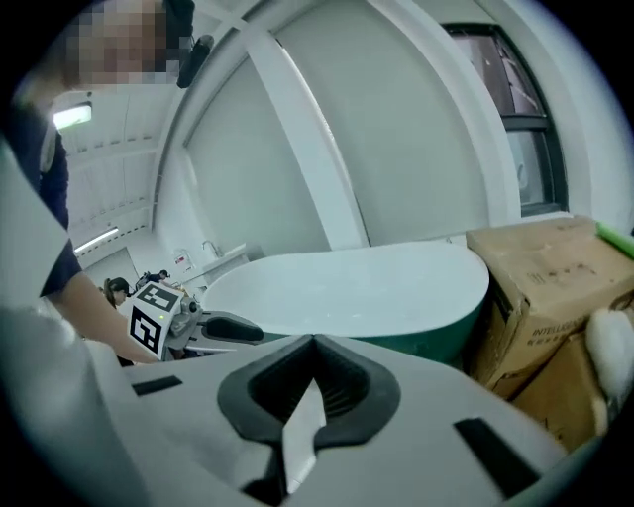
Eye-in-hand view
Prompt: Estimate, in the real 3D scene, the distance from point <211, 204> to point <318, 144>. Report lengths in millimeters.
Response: 1484 mm.

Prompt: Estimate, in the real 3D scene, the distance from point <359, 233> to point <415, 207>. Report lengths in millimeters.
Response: 371 mm.

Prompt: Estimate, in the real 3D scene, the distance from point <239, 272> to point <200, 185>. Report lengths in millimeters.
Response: 1442 mm.

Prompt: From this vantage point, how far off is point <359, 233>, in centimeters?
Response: 83.1 cm.

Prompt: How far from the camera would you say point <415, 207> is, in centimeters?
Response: 75.5 cm.

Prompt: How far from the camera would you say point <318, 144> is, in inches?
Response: 27.8 in.

